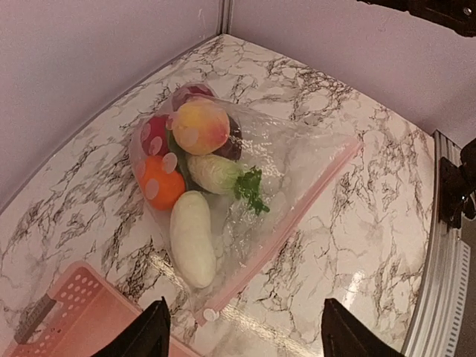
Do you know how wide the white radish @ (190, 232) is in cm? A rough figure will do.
Somewhere near 5 centimeters.
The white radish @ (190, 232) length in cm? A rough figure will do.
Maybe 12 centimeters.
